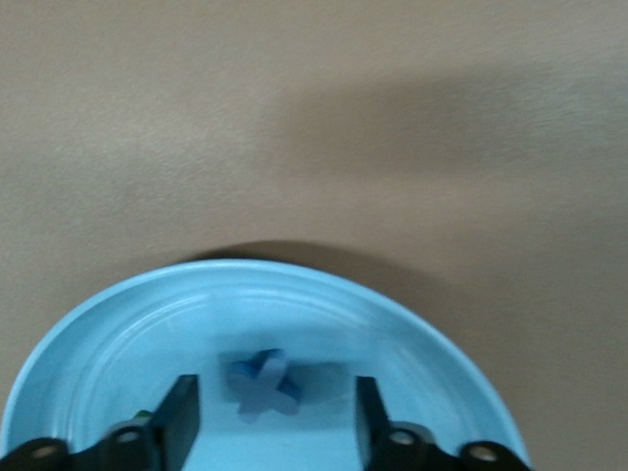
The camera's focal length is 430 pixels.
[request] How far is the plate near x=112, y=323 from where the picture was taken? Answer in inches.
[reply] 6.3in
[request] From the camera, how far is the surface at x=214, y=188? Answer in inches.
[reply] 6.3in
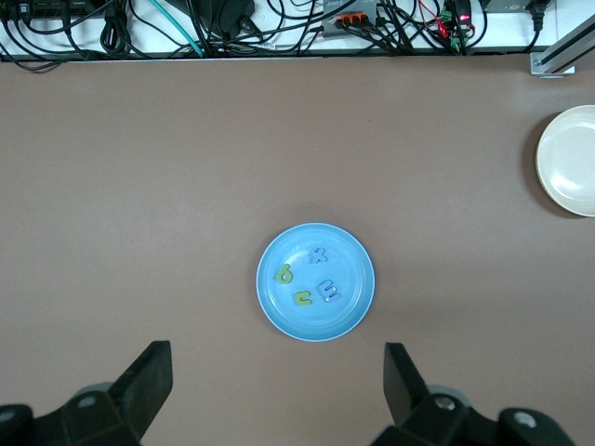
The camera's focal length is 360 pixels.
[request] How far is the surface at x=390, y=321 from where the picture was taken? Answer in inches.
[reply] 24.9in
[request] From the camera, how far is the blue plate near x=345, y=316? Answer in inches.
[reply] 24.4in
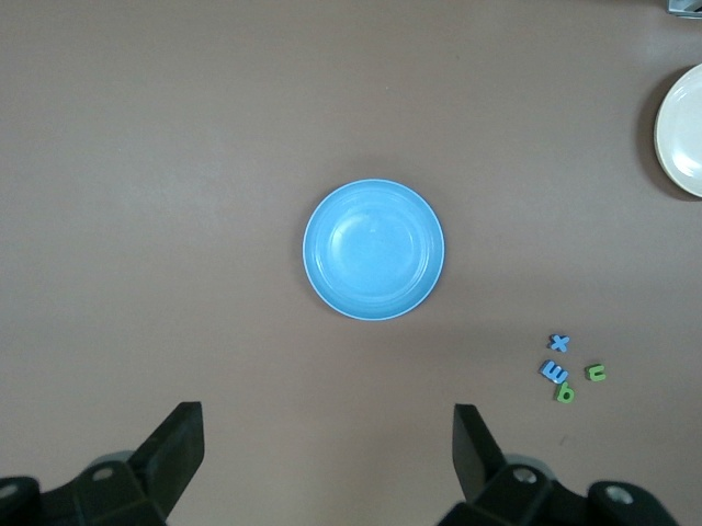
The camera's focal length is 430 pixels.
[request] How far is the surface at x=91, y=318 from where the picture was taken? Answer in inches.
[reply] 24.3in
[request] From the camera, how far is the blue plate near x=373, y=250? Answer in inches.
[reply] 24.4in
